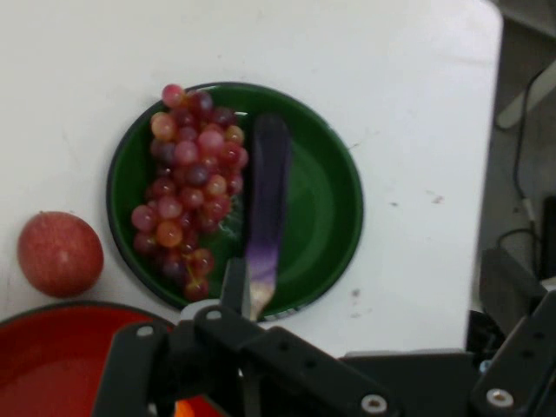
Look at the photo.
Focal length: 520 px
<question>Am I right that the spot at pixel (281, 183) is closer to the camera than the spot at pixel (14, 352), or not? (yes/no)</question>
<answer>No</answer>
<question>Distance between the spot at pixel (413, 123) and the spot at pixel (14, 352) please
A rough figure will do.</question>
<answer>Around 424 mm</answer>
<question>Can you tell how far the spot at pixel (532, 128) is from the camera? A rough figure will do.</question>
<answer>Around 1317 mm</answer>
